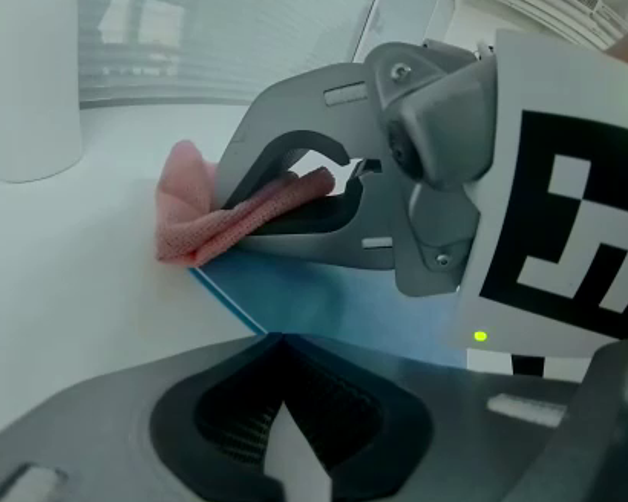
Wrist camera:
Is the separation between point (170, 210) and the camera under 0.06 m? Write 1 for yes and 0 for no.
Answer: 0
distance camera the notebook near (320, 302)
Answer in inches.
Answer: Around 5.7 in.
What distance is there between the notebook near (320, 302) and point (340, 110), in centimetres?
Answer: Around 10.9 cm.
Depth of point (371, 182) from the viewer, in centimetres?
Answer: Around 11.2 cm.
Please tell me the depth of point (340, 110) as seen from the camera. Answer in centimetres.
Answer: Around 9.9 cm.
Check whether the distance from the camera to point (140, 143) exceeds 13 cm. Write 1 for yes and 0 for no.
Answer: 1
